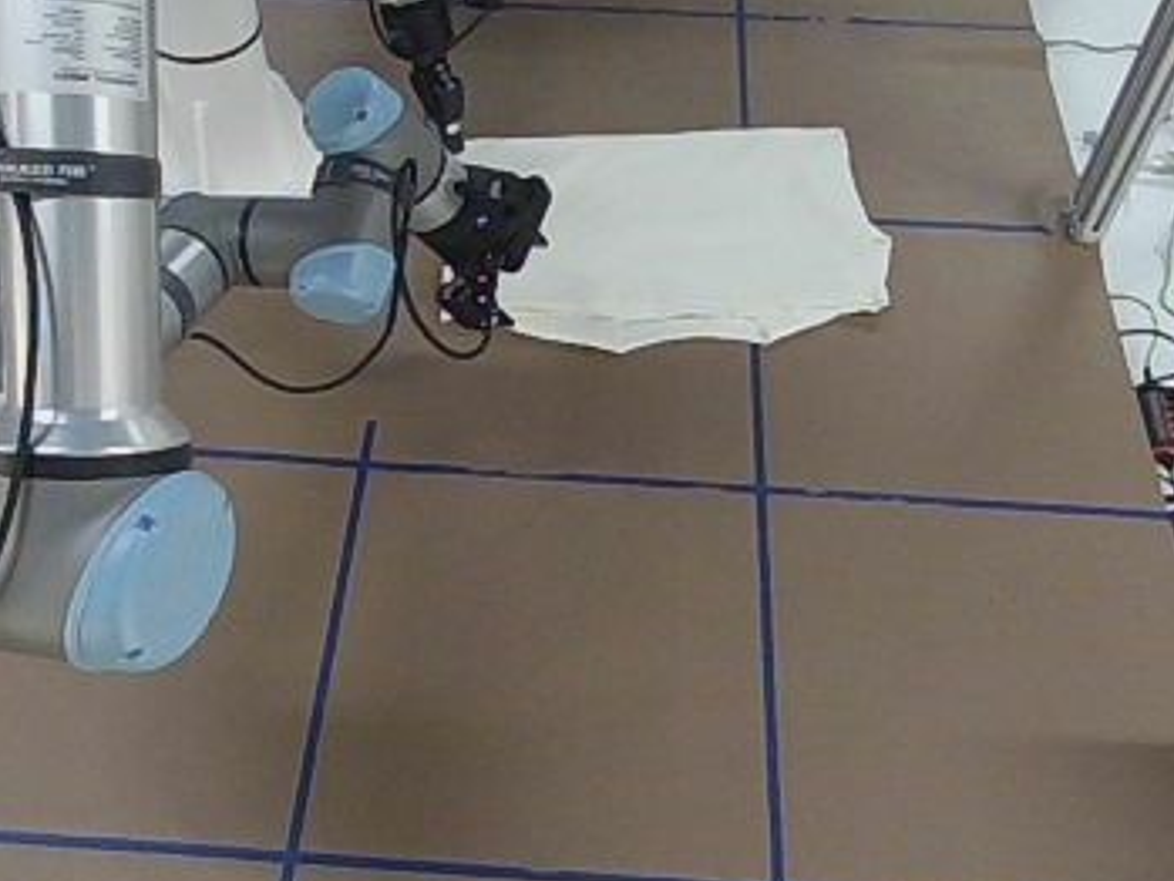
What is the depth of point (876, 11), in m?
1.701
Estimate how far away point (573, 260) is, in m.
1.413
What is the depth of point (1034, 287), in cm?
139.6
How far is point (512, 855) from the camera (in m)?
1.016
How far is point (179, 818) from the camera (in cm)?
103.5
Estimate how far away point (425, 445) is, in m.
1.261
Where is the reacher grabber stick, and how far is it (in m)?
(1168, 159), 1.661 m
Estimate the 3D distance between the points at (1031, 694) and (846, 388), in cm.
37.4
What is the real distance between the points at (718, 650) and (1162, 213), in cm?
96.3
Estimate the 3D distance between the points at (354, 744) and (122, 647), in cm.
42.7
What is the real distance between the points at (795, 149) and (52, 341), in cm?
106.4
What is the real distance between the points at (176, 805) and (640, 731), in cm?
39.9
